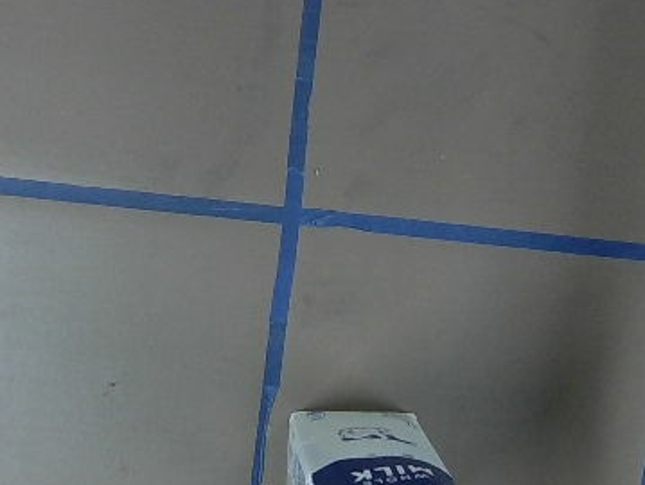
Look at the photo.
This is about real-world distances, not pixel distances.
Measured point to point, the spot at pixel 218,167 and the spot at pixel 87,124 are 0.076 m apart.
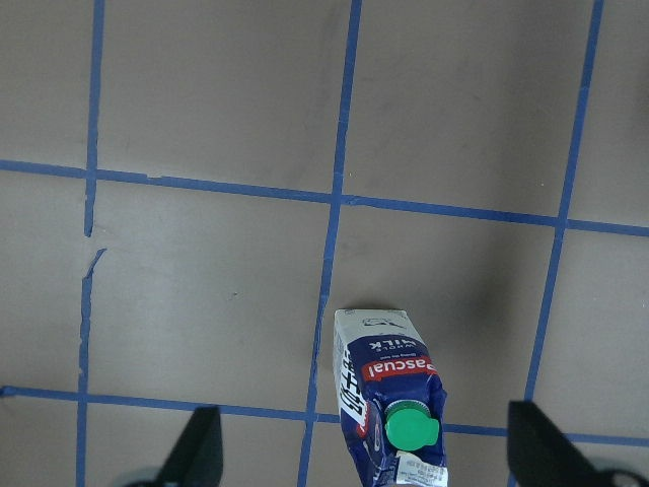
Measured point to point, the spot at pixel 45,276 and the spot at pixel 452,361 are 0.436 m apart.
